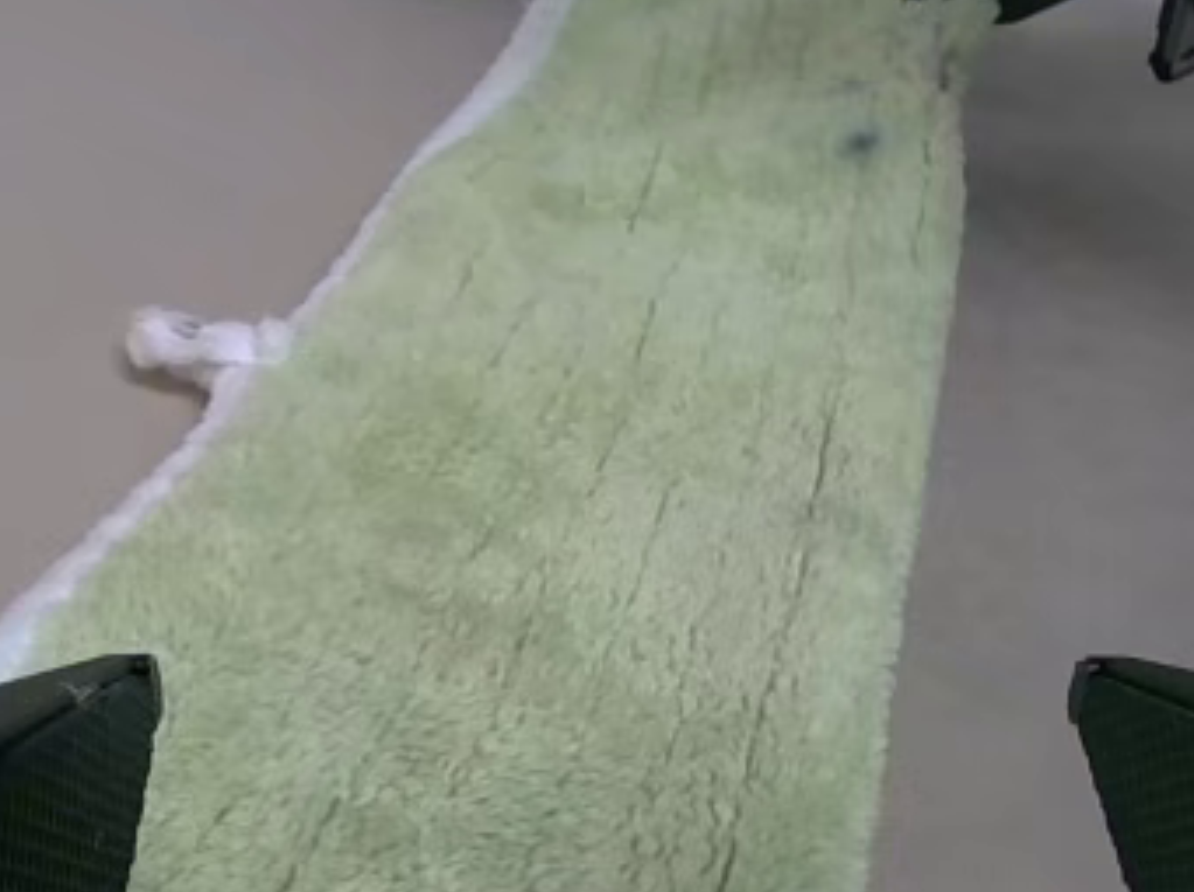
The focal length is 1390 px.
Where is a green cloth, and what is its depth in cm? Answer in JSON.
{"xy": [516, 603], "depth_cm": 19.6}
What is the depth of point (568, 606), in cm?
19.7
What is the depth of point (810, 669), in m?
0.197
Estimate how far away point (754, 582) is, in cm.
21.0
